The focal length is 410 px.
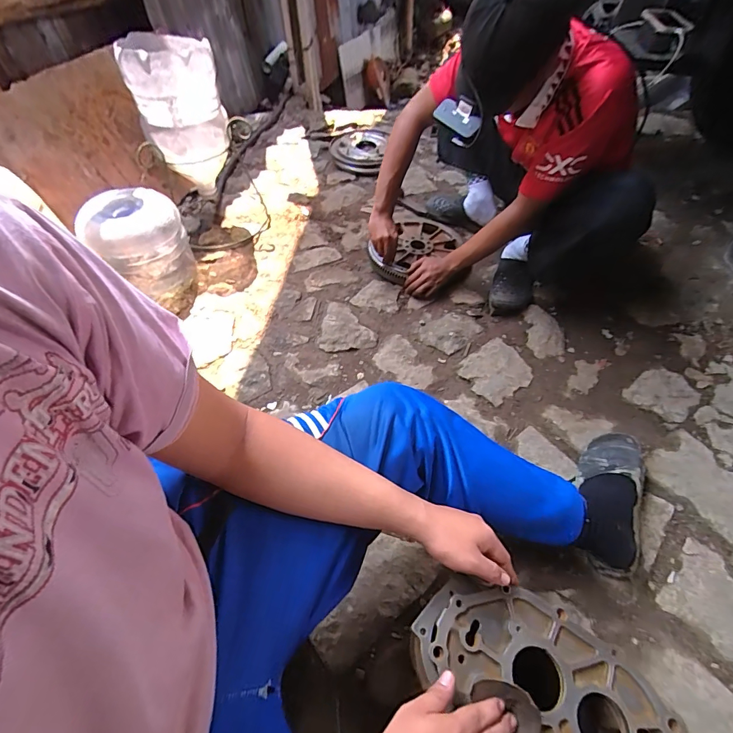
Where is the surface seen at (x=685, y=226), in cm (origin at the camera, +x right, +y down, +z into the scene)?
(110.2, -48.3, 142.1)

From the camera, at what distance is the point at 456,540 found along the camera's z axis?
491 mm

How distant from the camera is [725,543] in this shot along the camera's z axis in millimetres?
790

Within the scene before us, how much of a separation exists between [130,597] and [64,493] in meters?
0.09

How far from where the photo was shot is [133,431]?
325 mm

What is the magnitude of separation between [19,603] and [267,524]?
0.28 metres

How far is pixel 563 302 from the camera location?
1.22 meters

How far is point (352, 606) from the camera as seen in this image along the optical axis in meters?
0.73

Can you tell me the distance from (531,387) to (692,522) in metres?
0.41

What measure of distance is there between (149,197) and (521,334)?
1.10m

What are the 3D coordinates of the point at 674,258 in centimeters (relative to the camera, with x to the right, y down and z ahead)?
(95.0, -33.2, 126.7)

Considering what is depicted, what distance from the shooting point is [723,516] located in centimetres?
81.6

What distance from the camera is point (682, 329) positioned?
1120 millimetres

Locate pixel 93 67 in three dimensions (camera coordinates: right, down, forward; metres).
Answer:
(-0.849, -0.931, 1.279)

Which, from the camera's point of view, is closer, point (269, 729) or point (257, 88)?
point (269, 729)

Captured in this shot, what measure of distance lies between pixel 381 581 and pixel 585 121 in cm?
97.9

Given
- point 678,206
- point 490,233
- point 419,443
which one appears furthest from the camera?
point 678,206

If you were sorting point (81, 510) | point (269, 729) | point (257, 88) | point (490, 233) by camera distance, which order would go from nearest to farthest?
point (81, 510) → point (269, 729) → point (490, 233) → point (257, 88)

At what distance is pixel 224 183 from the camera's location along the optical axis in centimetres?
167.5

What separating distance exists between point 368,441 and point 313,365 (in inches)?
22.07

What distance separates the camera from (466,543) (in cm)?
49.1

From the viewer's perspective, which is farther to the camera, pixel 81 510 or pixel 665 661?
pixel 665 661

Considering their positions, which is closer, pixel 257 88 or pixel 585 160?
pixel 585 160
